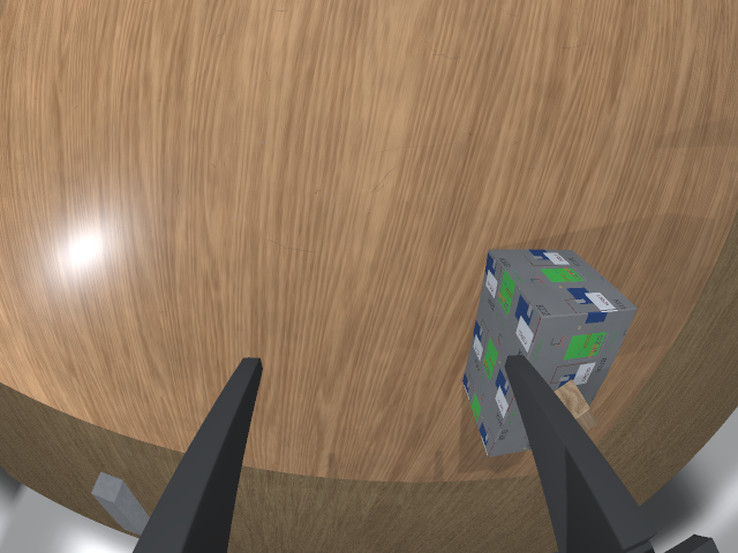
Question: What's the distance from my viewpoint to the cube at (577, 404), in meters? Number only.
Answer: 0.204

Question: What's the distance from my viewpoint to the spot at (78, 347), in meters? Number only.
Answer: 0.317

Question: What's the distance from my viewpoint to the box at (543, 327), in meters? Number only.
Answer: 0.196

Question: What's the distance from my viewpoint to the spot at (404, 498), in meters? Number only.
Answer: 1.964

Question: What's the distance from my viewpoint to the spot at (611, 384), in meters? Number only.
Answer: 0.384

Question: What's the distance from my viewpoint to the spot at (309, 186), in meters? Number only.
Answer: 0.249

